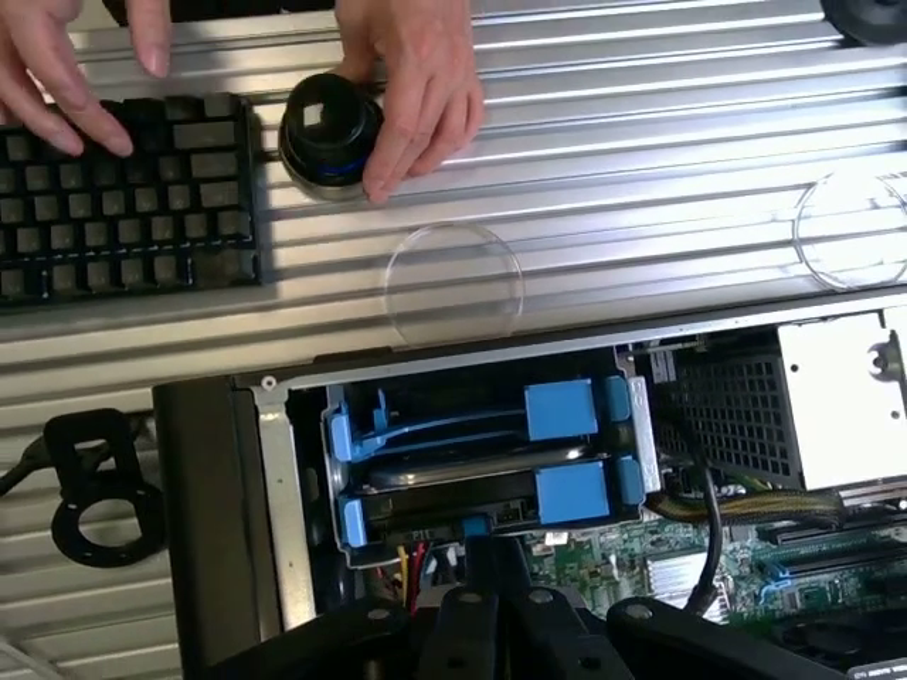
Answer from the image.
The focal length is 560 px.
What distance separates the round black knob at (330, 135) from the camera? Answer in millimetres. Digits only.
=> 331
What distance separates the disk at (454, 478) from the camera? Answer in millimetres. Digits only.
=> 213
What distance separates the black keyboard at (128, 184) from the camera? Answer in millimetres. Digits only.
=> 337
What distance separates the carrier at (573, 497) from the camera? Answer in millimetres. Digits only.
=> 208
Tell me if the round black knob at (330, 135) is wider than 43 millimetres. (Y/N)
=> Y
